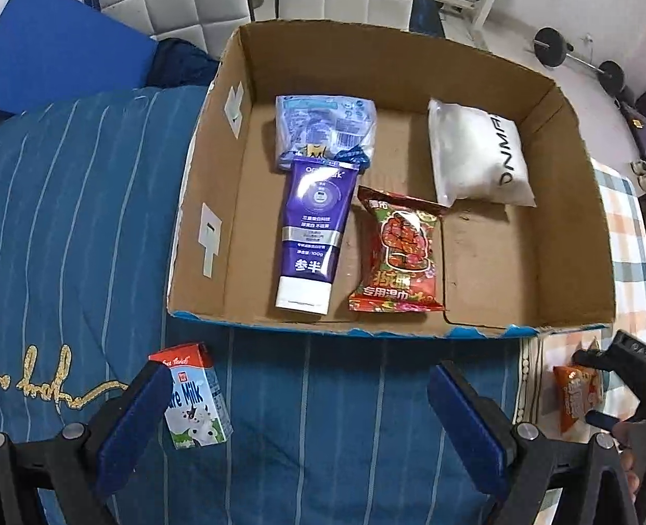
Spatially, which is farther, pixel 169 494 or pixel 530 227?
pixel 530 227

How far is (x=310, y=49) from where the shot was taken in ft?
0.924

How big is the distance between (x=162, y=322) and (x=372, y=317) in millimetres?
223

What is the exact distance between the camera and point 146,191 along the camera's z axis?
13.48 inches

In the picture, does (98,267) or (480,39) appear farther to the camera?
(480,39)

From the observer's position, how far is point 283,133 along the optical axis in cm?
33.0

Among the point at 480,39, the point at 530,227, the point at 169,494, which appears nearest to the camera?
the point at 169,494

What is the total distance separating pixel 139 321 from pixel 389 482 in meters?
0.334

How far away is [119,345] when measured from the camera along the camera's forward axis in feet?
0.983

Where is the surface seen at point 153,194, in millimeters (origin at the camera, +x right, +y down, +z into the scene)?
(-204, -84, 343)

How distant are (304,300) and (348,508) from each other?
0.247 m

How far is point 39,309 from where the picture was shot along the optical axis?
29.3 cm

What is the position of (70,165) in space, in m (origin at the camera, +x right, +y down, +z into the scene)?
(-0.354, -0.143, 0.332)

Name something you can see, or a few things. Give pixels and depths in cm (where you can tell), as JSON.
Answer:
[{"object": "open cardboard box", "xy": [212, 187]}, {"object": "white pouch", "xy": [477, 153]}, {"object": "purple tube", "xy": [314, 233], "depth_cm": 29.6}, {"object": "small milk carton", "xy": [191, 397], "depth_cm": 26.3}, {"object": "blue striped blanket", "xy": [52, 207], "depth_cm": 31.7}, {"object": "blue packet", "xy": [322, 129], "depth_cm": 32.4}]

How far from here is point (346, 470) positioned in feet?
0.955

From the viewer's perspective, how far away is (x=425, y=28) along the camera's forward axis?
1.180 m

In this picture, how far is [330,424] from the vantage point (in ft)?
0.983

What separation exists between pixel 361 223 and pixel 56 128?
1.595 ft
